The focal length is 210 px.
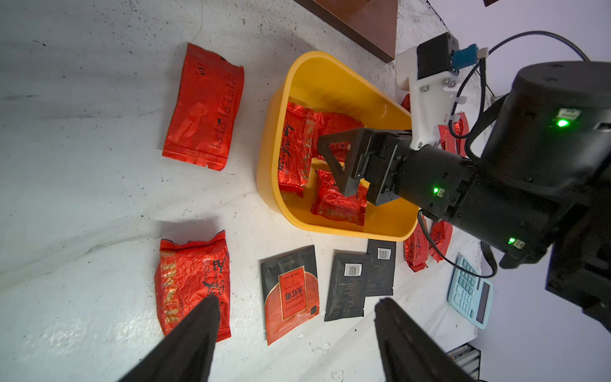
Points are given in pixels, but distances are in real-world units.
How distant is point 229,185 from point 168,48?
0.127m

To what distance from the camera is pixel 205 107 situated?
0.197 meters

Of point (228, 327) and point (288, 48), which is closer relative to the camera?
point (228, 327)

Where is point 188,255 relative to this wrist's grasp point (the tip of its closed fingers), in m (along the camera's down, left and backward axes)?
(0.003, 0.095, -0.087)

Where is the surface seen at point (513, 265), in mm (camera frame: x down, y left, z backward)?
(55, -164, -164)

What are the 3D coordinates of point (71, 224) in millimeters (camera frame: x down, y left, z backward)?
(25, 169, -158)

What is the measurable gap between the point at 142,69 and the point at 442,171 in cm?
27.2

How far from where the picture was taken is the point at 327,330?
29.8 cm

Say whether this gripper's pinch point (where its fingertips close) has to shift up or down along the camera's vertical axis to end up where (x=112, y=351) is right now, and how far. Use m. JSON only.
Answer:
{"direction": "down", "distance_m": 0.072}

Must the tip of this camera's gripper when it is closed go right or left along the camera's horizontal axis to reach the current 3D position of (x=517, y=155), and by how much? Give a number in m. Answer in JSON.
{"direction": "right", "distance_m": 0.138}

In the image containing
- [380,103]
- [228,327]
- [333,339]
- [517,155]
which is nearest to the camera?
[517,155]

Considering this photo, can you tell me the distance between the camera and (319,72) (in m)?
0.227

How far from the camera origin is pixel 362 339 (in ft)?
1.116

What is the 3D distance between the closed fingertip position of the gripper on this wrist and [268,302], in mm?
168

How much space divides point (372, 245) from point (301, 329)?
0.530 feet

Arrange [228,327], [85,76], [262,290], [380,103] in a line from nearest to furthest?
[85,76] < [228,327] < [262,290] < [380,103]

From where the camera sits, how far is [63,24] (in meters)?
0.155

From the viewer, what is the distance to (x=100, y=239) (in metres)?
0.167

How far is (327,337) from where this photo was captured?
0.978 ft

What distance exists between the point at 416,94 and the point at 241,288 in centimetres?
25.1

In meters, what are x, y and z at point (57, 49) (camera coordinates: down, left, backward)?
(-0.093, 0.175, -0.153)

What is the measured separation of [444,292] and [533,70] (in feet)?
1.694

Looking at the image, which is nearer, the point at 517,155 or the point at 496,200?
the point at 517,155

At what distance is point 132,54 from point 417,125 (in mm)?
256

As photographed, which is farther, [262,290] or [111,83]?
[262,290]

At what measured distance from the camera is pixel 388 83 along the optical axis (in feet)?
1.239

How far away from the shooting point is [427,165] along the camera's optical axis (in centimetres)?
19.8
